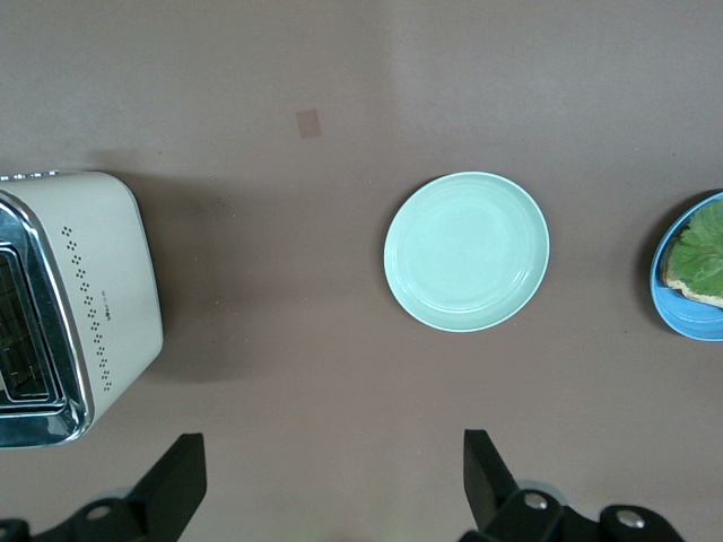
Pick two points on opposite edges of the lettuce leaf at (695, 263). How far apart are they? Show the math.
Actual size ≈ 9.9 cm
Edges: (695, 212), (695, 291)
Size in the image = 291 − 212 = 79 px
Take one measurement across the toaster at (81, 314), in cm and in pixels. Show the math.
Actual size ≈ 26.6 cm
Edges: (81, 173), (81, 435)
Size in the image = 435 − 173 = 262 px
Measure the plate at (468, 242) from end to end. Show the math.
Actual size ≈ 20.1 cm
Edges: (384, 251), (548, 251)
Size in the image = 548 − 384 = 164 px
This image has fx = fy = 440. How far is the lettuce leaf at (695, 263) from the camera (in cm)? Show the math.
Depth = focal length × actual size / size in the image = 440 × 9.9 / 79 = 55.1 cm
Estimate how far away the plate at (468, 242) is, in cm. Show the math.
Depth = focal length × actual size / size in the image = 440 × 20.1 / 164 = 53.9 cm
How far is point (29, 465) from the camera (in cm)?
64.3
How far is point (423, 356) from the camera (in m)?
0.59
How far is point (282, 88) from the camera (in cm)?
49.0
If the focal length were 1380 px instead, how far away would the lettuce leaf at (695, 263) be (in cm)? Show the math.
Depth = focal length × actual size / size in the image = 1380 × 9.9 / 79 = 172.9 cm
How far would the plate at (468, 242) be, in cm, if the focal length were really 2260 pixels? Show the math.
Depth = focal length × actual size / size in the image = 2260 × 20.1 / 164 = 277.0 cm
